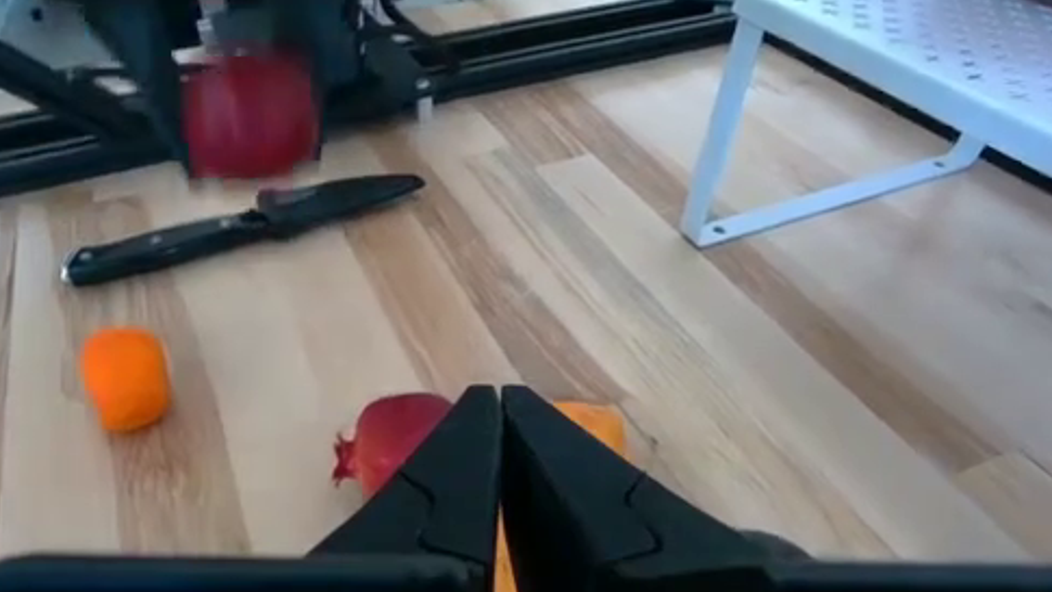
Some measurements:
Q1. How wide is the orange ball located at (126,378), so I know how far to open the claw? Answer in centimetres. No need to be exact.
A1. Roughly 3 centimetres.

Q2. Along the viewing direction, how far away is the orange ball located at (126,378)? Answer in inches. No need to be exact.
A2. It's about 11 inches away.

